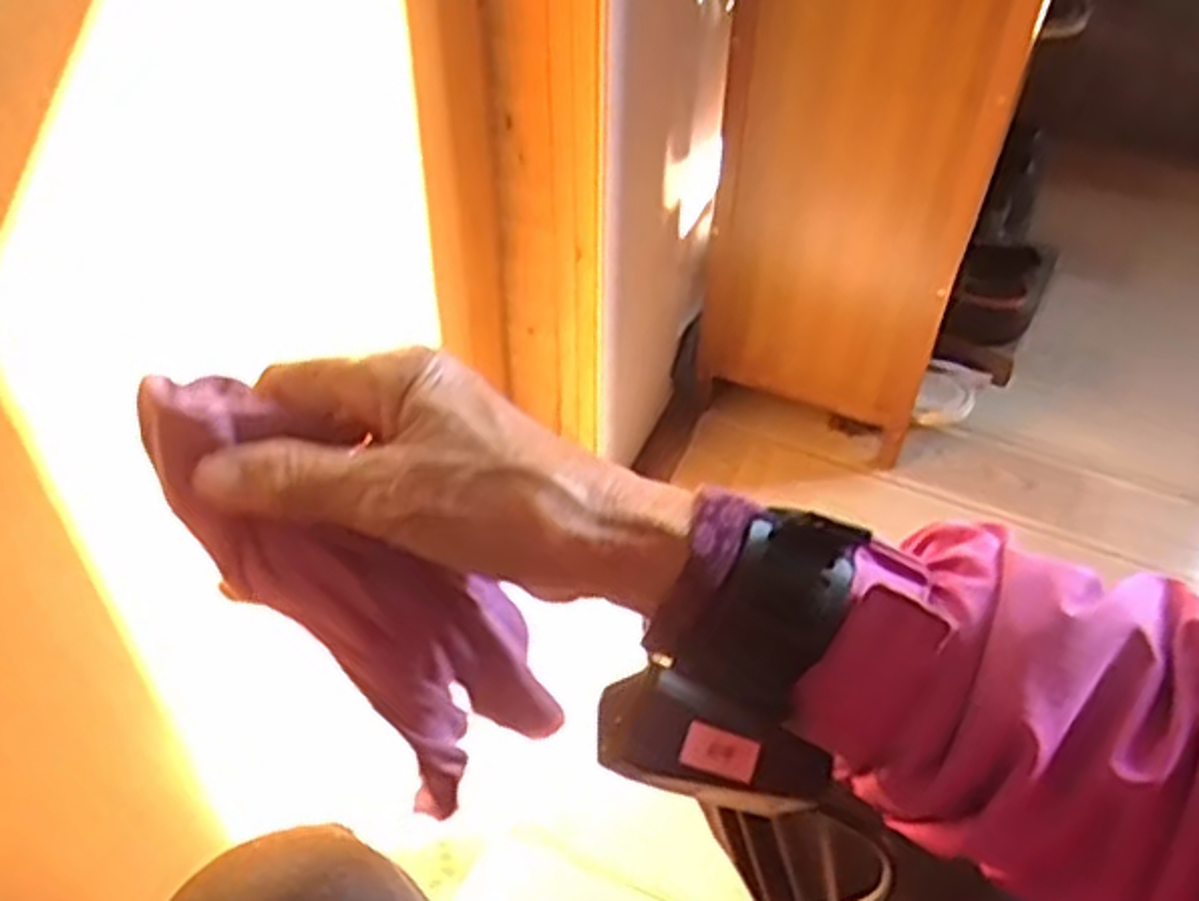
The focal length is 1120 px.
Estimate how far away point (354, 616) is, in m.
0.355
